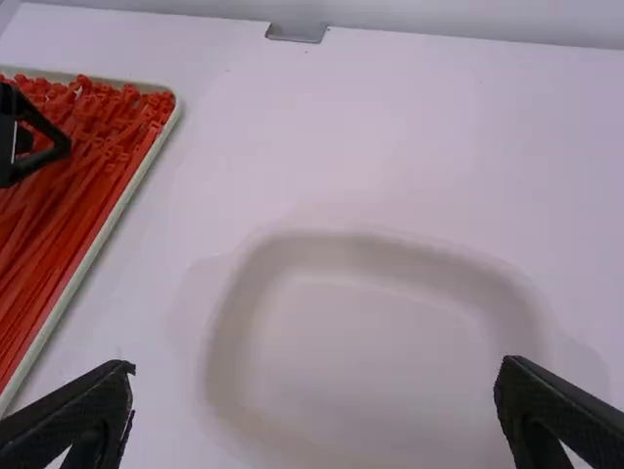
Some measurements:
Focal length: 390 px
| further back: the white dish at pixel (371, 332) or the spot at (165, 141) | The spot at (165, 141) |
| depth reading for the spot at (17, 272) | 287 millimeters |
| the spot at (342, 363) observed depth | 243 millimeters |
